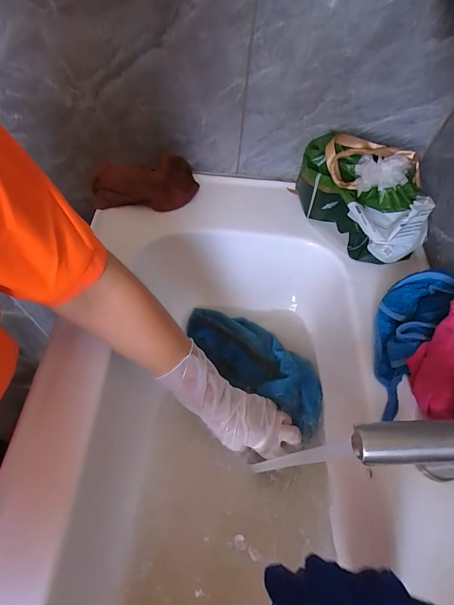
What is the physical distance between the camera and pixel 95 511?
357mm

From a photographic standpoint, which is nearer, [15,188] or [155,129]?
[15,188]

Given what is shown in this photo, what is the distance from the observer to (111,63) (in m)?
0.41

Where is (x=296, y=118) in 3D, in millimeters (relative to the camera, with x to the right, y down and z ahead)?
(97, -258, 453)

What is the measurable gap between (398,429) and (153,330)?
0.749 feet

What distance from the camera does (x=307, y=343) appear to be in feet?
1.73

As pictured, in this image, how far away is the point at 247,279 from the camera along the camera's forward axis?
527mm

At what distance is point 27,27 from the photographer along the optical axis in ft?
1.24

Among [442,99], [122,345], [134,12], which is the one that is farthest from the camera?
[442,99]

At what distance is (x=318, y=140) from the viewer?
1.498ft

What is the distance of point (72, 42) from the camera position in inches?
15.35

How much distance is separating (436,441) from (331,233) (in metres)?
0.31

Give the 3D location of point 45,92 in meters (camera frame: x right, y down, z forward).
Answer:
(-0.243, -0.282, 0.435)

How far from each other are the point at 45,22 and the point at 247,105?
0.25 metres

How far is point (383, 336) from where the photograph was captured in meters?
0.38

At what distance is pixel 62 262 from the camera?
25.0 centimetres

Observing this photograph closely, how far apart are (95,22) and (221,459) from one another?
21.34 inches

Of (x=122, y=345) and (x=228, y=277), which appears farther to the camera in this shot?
(x=228, y=277)

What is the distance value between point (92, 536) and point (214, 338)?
0.909ft

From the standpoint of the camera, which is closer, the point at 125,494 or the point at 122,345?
the point at 122,345

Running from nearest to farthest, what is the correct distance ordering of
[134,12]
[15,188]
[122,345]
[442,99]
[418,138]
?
[15,188] → [122,345] → [134,12] → [442,99] → [418,138]

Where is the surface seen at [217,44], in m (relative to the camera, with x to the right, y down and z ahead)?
(-0.011, -0.302, 0.379)

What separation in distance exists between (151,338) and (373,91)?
1.348 feet
